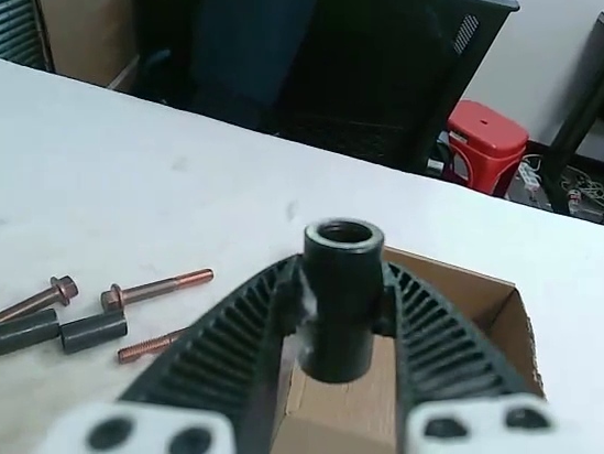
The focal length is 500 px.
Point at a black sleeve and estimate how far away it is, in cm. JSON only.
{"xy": [340, 305], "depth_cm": 11.8}
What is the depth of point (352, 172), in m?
0.512
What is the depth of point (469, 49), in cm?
61.5
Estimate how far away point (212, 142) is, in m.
0.490
